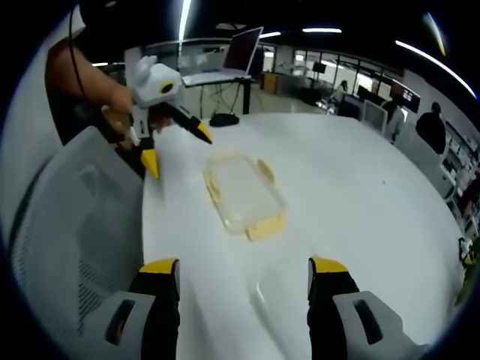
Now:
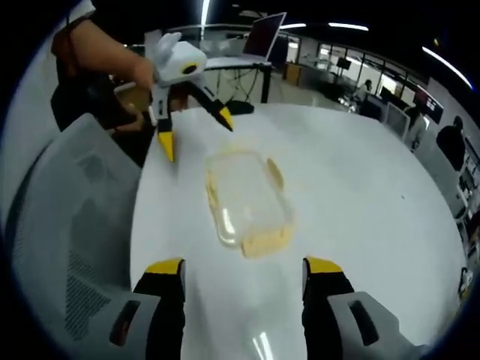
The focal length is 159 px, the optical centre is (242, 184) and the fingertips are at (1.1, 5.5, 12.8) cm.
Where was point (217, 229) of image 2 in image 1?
[222, 218]
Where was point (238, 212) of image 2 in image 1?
[238, 204]
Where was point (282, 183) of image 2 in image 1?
[273, 179]
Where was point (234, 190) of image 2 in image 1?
[232, 187]
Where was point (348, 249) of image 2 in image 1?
[339, 229]
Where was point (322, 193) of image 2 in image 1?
[309, 185]
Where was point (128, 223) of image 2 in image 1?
[137, 228]
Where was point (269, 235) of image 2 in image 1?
[268, 220]
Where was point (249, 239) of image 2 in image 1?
[253, 226]
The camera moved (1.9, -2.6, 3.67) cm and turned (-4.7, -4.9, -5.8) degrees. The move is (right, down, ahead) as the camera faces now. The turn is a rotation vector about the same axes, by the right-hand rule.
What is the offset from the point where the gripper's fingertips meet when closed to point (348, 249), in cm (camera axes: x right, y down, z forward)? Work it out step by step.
In image 1: (339, 229)
Lens distortion: too large to triangulate
Depth by eye ≈ 18.3 cm
Right of the camera ≈ 15.8 cm
Down from the camera ≈ 9.7 cm
From the fingertips = (right, down, depth) − fingertips = (15.8, 9.7, 18.3) − (1.1, 5.5, 12.8) = (14.7, 4.2, 5.5) cm
If I closed now, would that point be between the fingertips? no
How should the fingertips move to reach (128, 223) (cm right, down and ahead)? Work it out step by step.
In image 1: (137, 228)
Lens distortion: too large to triangulate
Depth by eye ≈ 20.2 cm
Right of the camera ≈ -18.3 cm
Down from the camera ≈ 6.4 cm
From the fingertips = (right, down, depth) − fingertips = (-18.3, 6.4, 20.2) − (1.1, 5.5, 12.8) = (-19.4, 0.9, 7.4) cm
If I closed now, would that point be between the fingertips? no
